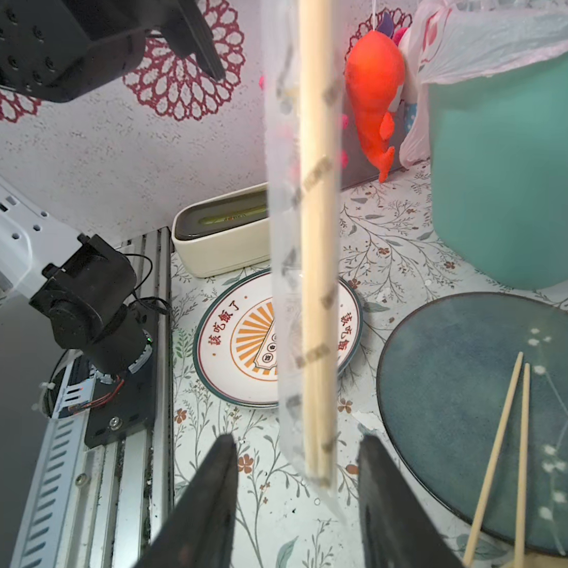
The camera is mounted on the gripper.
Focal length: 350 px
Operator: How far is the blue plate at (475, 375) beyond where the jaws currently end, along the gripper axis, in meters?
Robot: 0.183
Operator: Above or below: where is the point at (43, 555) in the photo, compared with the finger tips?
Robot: below
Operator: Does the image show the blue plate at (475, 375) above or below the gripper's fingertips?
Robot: above
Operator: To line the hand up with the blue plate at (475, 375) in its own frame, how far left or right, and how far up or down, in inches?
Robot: 6.5 to the right and 5.8 down
